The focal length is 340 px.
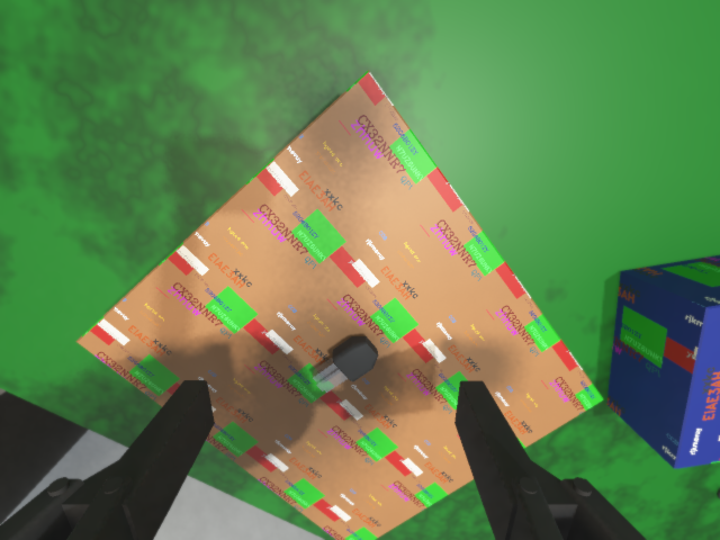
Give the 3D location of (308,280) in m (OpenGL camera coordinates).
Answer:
(-0.025, -0.005, -0.163)

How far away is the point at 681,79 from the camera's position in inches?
7.32

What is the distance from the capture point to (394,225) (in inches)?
6.15

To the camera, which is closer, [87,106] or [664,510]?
[87,106]

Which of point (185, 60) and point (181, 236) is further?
point (181, 236)

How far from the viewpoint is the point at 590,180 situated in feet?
0.66

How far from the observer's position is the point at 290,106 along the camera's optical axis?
0.18 meters

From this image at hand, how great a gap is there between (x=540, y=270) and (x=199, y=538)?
0.56 m

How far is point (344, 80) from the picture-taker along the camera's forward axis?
0.587 feet

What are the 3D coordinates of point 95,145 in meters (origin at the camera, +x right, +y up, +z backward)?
(-0.144, 0.068, -0.184)

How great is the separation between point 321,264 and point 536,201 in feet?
0.45

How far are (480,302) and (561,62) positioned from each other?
0.445 feet

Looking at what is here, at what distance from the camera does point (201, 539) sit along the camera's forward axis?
1.545ft

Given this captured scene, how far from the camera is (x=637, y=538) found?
3.24 inches

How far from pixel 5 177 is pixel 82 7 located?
101mm

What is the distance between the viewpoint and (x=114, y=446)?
19.45 inches

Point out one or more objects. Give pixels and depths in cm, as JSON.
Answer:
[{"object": "plug", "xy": [347, 363], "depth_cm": 16.5}, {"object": "box", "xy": [327, 282], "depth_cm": 16.4}]
